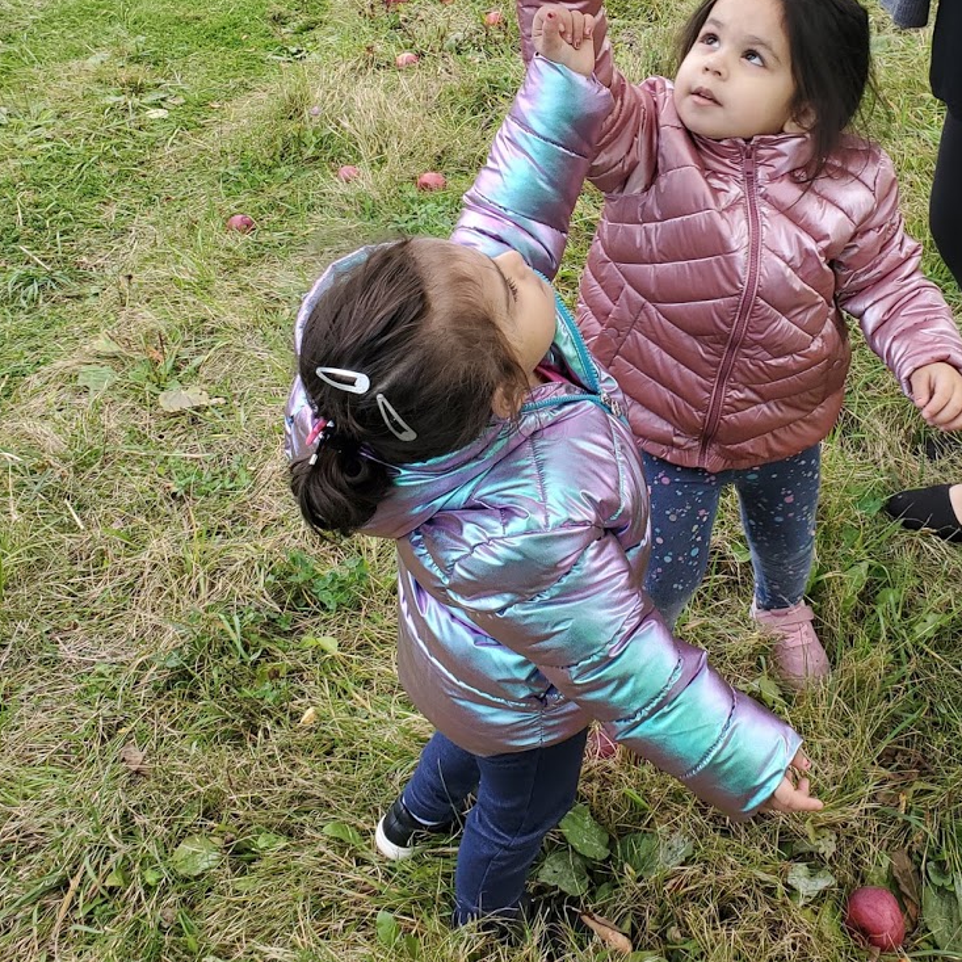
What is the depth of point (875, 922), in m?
1.711
